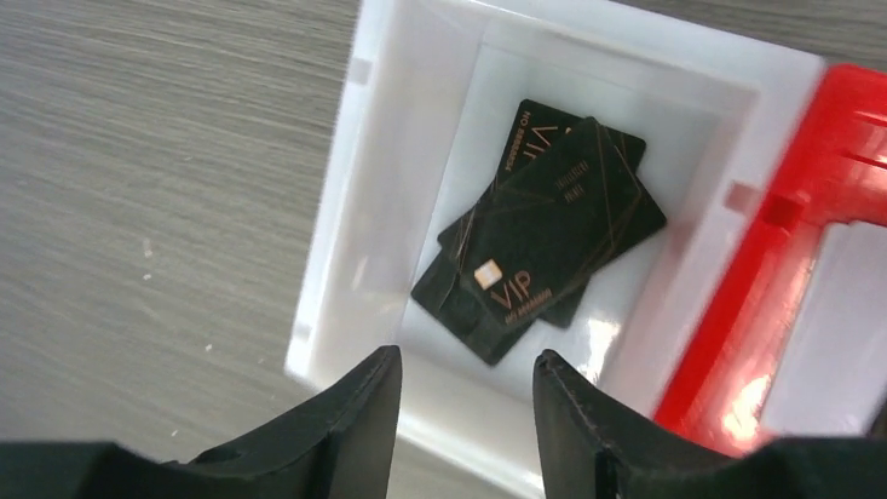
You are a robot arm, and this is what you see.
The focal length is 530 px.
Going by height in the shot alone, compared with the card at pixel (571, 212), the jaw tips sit lower.
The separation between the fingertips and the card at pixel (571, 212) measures 0.09 m.
